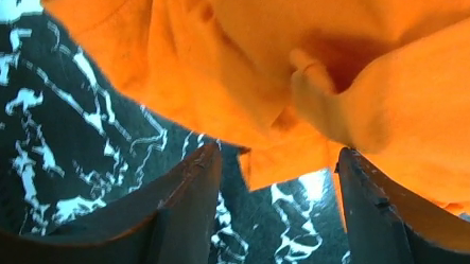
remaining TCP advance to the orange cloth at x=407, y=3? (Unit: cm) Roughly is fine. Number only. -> 4
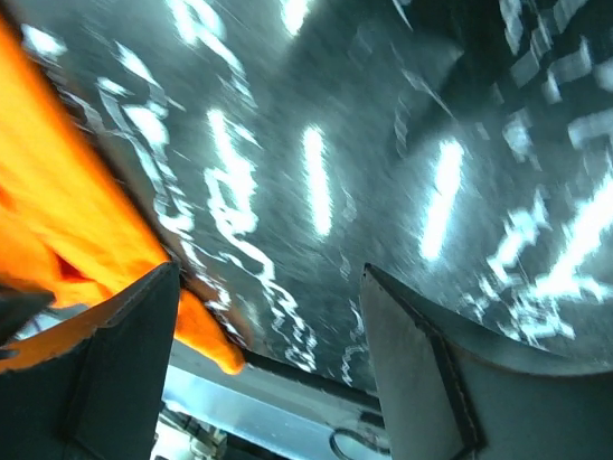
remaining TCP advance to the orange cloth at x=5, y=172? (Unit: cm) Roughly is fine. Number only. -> 9
